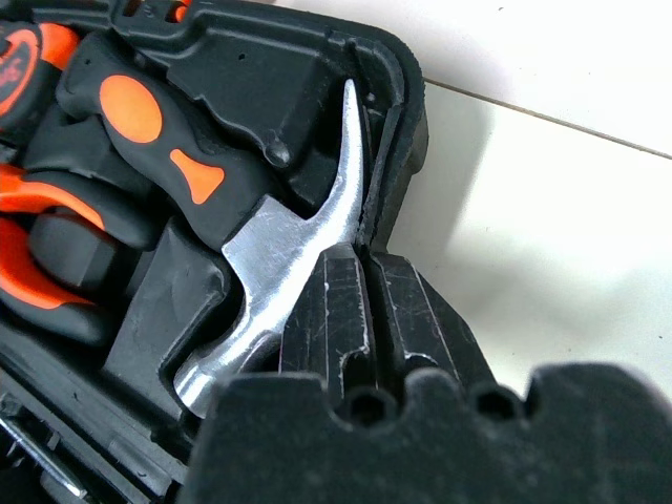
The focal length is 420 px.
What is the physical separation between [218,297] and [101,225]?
0.185 ft

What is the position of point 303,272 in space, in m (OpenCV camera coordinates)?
(-0.007, 0.006, 0.113)

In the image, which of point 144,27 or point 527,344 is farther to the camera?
point 144,27

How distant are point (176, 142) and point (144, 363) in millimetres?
71

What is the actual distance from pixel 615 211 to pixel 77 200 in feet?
0.560

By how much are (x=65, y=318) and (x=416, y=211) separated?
4.77 inches

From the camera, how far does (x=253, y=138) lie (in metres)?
0.127

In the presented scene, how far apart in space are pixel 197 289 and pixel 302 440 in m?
0.080

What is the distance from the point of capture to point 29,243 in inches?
5.97

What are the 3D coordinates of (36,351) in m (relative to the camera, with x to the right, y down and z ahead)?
(-0.097, 0.033, 0.134)

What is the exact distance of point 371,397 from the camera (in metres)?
0.063

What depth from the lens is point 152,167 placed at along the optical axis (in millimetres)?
135

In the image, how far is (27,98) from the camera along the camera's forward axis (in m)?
0.166

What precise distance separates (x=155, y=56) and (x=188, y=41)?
1.6 cm

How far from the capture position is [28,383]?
13.8cm

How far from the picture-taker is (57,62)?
16.8 cm

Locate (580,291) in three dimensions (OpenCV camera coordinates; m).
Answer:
(0.072, 0.012, 0.118)

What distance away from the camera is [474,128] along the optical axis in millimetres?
140

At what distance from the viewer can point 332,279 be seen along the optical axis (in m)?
0.083
